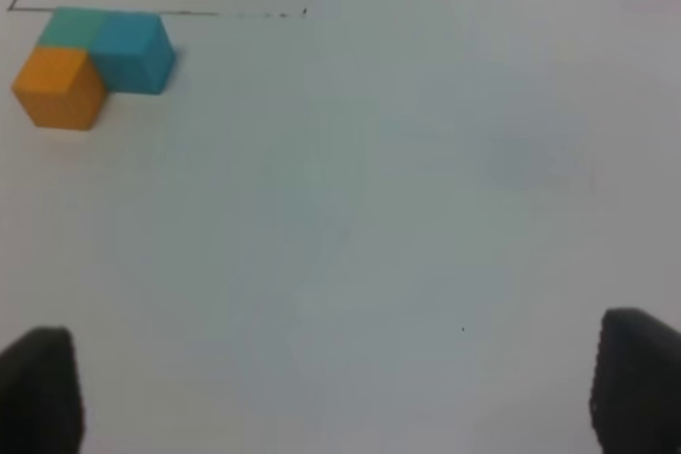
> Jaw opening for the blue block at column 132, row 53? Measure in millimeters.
56 millimeters
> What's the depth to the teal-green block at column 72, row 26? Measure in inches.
18.2 inches
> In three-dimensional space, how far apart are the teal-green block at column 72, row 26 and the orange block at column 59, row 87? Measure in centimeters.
5.3 centimeters
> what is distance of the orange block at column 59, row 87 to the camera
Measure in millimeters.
433 millimeters
